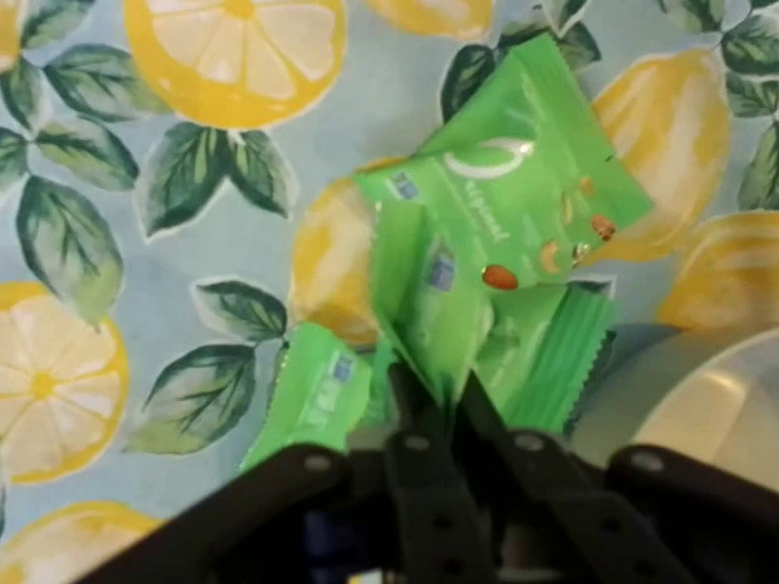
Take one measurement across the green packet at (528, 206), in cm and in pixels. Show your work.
True span ≈ 7.3 cm
Edge pixels: (456, 115), (575, 265)
Span in the image = √((575 − 456)² + (265 − 115)²) = 191 px
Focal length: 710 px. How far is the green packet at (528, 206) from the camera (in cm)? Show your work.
Distance from the camera = focal length × true span / span in the image = 710 × 7.3 / 191 = 27.1 cm
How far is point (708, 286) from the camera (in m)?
0.304
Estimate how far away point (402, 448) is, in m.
0.127
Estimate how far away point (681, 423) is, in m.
0.309
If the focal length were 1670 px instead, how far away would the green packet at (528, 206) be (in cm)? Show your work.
Distance from the camera = focal length × true span / span in the image = 1670 × 7.3 / 191 = 63.8 cm
